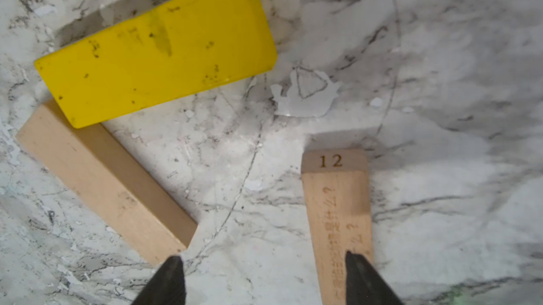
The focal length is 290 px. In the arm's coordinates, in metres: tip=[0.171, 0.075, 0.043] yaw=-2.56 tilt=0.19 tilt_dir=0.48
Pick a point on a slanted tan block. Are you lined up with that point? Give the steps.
Slanted tan block: pixel (107, 180)
Spot straight below the gripper: (276, 187)
Error right in the picture ≈ -0.076 m
Error up in the picture ≈ 0.002 m
Picture right, in the arm's axes = (cos(yaw), sin(yaw)) = (cos(-2.56), sin(-2.56)) = (-0.836, -0.549)
Picture up, in the arm's axes = (-sin(yaw), cos(yaw)) = (0.549, -0.836)
Move = error right × picture right + error up × picture up = -0.076 × (-0.836, -0.549) + 0.002 × (0.549, -0.836) = (0.065, 0.040) m
Target = tip + move = (0.171, 0.075) + (0.065, 0.040) = (0.236, 0.115) m
Distance to move = √(0.065² + 0.040²) = 0.076 m
Lined up (within 0.02 m)? 0.076 ≥ 0.02, so no
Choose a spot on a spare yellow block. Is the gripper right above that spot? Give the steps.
Spare yellow block: pixel (155, 51)
Spot straight below the gripper: (276, 187)
Error right in the picture ≈ -0.041 m
Error up in the picture ≈ 0.061 m
Picture right, in the arm's axes = (cos(yaw), sin(yaw)) = (cos(-2.56), sin(-2.56)) = (-0.836, -0.549)
Picture up, in the arm's axes = (-sin(yaw), cos(yaw)) = (0.549, -0.836)
Move = error right × picture right + error up × picture up = -0.041 × (-0.836, -0.549) + 0.061 × (0.549, -0.836) = (0.068, -0.028) m
Target = tip + move = (0.171, 0.075) + (0.068, -0.028) = (0.239, 0.047) m
Distance to move = √(0.068² + (-0.028)²) = 0.074 m
Lined up (within 0.02 m)? 0.074 ≥ 0.02, so no
